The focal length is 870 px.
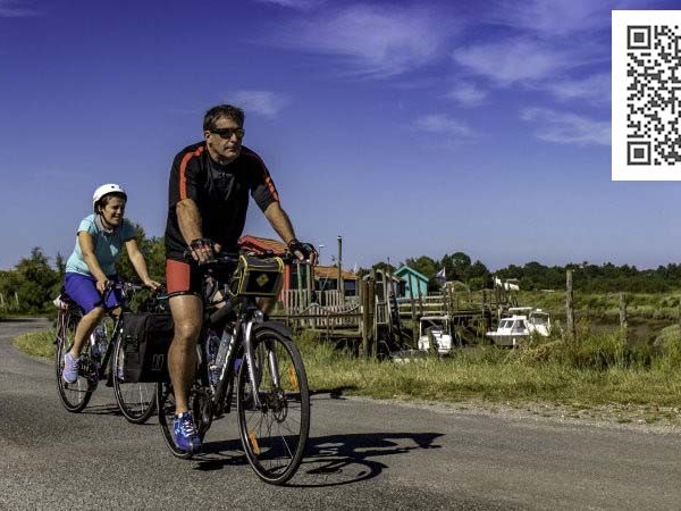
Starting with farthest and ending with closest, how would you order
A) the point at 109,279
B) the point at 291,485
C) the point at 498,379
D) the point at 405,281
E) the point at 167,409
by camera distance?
the point at 405,281 > the point at 498,379 > the point at 109,279 > the point at 167,409 > the point at 291,485

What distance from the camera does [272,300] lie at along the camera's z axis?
495cm

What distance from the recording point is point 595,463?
17.1 feet

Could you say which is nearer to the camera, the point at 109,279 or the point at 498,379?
the point at 109,279

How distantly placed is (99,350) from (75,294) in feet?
1.80

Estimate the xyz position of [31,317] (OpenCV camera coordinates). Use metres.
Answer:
(-18.47, 3.70, 52.17)

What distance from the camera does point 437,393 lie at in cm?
887

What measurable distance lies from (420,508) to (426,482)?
54 centimetres

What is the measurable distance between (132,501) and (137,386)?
309 centimetres

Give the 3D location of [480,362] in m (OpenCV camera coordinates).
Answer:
(1.97, 1.51, 12.18)

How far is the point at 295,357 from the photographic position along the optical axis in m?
4.53

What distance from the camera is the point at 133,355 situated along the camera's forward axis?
18.7 ft

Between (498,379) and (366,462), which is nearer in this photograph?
(366,462)

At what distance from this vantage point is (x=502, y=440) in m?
6.05

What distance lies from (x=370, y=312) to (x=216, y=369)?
1556cm

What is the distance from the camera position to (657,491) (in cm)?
449

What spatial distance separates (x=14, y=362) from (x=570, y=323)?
30.1 ft

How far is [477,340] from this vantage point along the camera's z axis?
14409 mm

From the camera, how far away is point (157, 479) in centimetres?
484

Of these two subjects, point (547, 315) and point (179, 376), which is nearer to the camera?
point (179, 376)

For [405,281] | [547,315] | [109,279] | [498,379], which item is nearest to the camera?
[109,279]

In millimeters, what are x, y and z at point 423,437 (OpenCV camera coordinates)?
(592, 1292, 6143)

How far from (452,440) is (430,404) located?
2.14 metres
